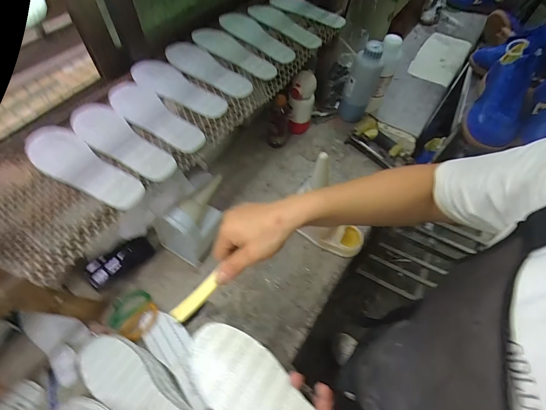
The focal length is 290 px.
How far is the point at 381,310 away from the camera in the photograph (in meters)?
1.335

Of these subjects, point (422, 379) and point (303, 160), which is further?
point (303, 160)

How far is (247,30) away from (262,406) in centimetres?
72.4

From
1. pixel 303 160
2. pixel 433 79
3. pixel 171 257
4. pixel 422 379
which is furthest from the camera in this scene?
pixel 433 79

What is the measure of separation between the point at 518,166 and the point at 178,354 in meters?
0.655

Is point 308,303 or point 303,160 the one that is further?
point 303,160

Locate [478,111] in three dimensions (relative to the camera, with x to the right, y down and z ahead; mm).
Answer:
(396, -179, 556)

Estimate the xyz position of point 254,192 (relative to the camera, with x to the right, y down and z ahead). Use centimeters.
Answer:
(-5.2, -3.6, 84.2)

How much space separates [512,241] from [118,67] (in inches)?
30.99

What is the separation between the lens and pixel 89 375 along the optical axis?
1.731 ft

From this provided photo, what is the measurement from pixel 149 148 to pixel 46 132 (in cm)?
19.0

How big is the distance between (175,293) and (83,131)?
0.392 m

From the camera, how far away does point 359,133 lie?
0.942 m

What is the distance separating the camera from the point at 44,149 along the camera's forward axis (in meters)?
0.486

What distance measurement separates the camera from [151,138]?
1.725 ft

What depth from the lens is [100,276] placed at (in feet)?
2.210

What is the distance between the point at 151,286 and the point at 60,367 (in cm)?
22.5

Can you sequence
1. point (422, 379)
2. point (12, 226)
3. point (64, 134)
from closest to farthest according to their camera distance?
point (422, 379)
point (12, 226)
point (64, 134)

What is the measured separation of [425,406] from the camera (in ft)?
0.878

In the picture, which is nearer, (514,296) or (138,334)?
(514,296)

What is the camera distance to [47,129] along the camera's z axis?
20.44 inches

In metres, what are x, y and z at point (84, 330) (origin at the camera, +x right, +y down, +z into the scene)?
(-0.412, 0.274, 0.634)
